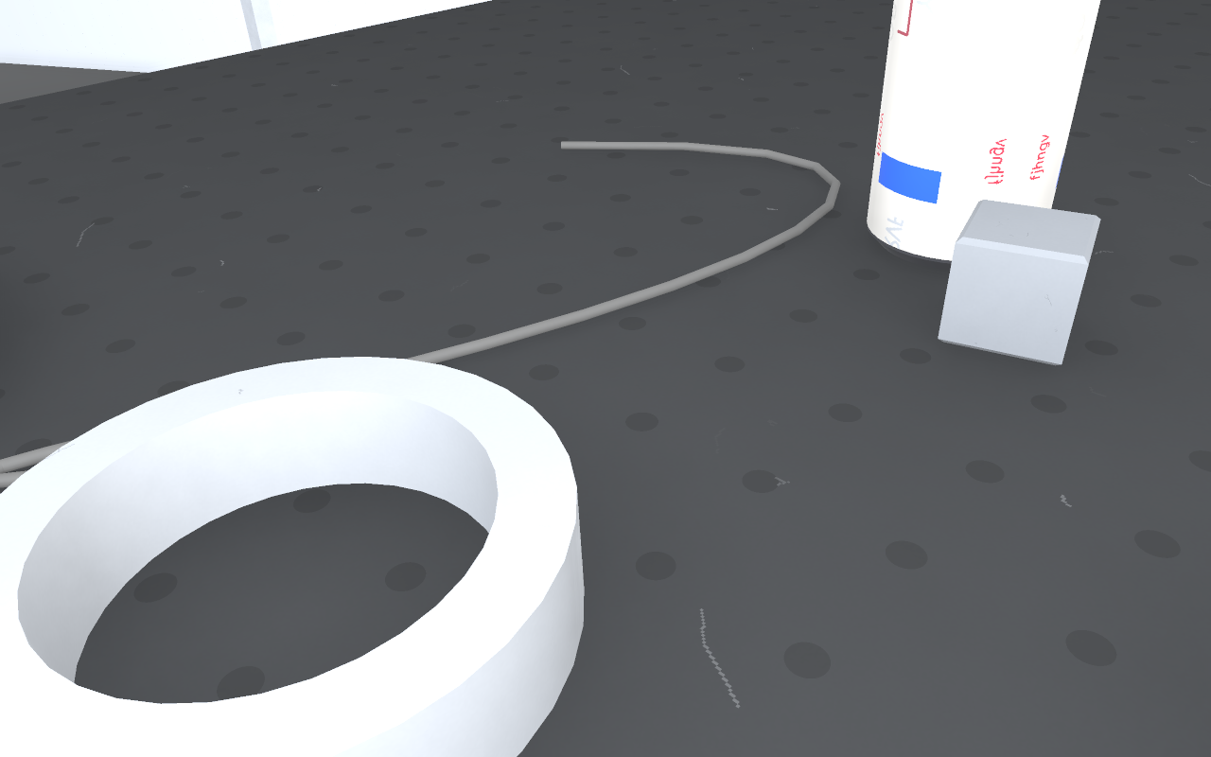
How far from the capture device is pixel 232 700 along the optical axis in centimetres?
12.1

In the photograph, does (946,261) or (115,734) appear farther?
(946,261)

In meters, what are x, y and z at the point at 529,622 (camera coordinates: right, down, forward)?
(-0.011, 0.035, 0.132)

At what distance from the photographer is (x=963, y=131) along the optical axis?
0.248 metres

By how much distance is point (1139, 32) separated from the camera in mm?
519

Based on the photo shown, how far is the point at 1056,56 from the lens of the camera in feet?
0.777

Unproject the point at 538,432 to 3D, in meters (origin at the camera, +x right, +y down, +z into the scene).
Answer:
(-0.012, 0.010, 0.170)

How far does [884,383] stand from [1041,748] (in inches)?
4.00

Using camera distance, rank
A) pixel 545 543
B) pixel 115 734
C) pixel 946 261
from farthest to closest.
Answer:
pixel 946 261 > pixel 545 543 > pixel 115 734

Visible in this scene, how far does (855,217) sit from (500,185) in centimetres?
13.3

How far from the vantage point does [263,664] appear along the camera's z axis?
15.7 cm

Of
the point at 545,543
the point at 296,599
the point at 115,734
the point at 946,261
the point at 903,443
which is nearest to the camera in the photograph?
the point at 115,734

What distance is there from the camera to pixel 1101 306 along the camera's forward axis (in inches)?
9.91

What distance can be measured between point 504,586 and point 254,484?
0.265ft

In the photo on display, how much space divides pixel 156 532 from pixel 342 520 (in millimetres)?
35

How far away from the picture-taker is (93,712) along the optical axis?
12.0 centimetres

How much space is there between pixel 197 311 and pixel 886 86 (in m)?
0.214

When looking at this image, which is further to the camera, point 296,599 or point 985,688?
point 296,599

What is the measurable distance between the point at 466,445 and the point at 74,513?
0.069 meters

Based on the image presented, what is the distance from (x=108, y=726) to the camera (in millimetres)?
118

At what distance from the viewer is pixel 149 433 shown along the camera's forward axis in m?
0.175

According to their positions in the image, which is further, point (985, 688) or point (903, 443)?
point (903, 443)

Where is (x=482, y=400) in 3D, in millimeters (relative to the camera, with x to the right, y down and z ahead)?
(-24, 4, 180)
